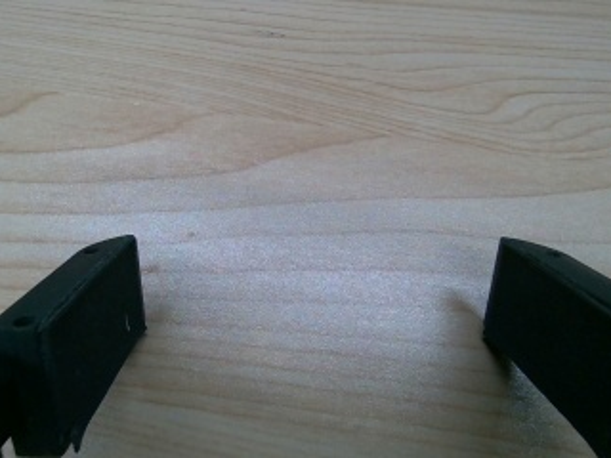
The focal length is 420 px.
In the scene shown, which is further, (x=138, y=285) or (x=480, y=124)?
(x=480, y=124)

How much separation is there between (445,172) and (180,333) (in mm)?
85

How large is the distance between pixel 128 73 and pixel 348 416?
124 millimetres

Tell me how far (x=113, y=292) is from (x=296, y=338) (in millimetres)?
44

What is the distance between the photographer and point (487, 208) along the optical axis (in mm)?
117

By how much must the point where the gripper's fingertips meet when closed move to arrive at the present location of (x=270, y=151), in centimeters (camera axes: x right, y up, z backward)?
(-1.2, 2.9, -1.0)

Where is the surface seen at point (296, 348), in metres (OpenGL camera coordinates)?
(-0.002, -0.028, -0.096)

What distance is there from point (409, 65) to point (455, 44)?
0.069 ft

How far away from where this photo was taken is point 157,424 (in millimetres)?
87

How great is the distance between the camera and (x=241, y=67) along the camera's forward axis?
139 mm

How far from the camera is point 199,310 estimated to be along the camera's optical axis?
9.9cm

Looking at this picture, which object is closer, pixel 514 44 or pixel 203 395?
pixel 203 395

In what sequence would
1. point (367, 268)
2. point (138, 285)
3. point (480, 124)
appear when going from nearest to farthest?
point (138, 285)
point (367, 268)
point (480, 124)

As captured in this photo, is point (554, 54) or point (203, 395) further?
point (554, 54)

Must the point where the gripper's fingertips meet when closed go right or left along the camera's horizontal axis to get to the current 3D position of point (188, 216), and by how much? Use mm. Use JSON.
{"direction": "left", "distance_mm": 33}

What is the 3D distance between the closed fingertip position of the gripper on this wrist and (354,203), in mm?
18

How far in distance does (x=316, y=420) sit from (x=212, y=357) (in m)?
0.027

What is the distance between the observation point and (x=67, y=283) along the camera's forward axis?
0.063 m

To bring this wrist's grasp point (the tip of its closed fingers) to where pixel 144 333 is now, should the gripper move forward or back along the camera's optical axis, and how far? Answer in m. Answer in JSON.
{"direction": "back", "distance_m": 0.017}

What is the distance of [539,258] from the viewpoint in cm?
7.5

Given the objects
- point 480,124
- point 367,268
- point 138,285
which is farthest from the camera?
point 480,124

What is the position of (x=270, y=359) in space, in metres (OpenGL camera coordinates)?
(-0.008, -0.030, -0.095)

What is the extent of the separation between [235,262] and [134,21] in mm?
105

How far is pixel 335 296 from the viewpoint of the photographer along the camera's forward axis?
103 millimetres

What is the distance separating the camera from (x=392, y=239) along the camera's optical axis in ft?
0.365

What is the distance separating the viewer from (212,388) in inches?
3.58

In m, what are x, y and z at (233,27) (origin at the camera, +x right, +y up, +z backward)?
(-0.026, 0.073, -0.148)
